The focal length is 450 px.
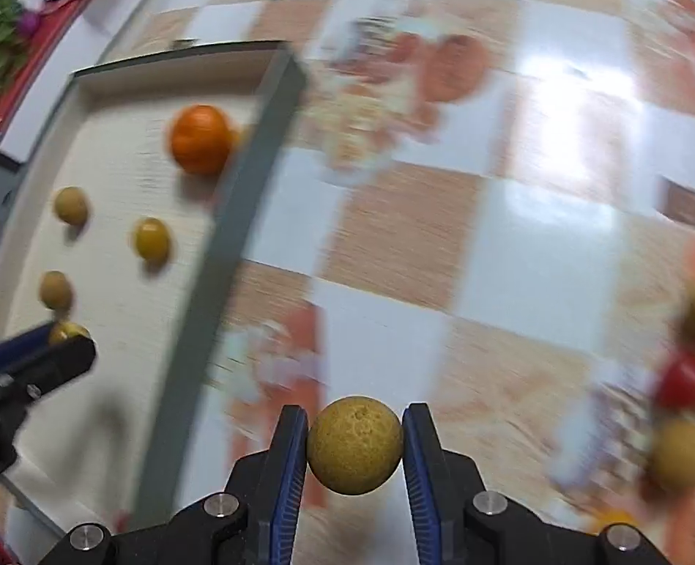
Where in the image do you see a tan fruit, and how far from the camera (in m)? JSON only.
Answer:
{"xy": [354, 445], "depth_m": 0.103}

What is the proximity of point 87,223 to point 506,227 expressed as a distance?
0.260 meters

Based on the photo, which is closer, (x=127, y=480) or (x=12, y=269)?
(x=127, y=480)

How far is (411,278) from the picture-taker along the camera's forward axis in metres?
0.194

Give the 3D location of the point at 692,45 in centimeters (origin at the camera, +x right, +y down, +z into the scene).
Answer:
(19.7, -14.1, 17.5)

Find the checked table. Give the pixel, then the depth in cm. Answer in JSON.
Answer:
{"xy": [547, 217], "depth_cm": 18.1}

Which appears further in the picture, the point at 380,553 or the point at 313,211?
the point at 313,211

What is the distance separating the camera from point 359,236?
0.209 m

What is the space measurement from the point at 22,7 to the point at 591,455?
6.001ft

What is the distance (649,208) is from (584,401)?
0.091 m

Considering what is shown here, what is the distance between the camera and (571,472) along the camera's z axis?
14.9 cm

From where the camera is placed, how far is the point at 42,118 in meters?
1.197

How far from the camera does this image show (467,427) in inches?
6.63

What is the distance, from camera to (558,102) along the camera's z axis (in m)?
0.194

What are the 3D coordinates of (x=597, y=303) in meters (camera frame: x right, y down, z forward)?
(0.102, 0.008, 0.164)

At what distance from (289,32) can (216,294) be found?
188mm

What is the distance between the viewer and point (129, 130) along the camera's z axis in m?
0.283

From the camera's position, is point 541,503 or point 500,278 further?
point 500,278

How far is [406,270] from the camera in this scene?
196 mm
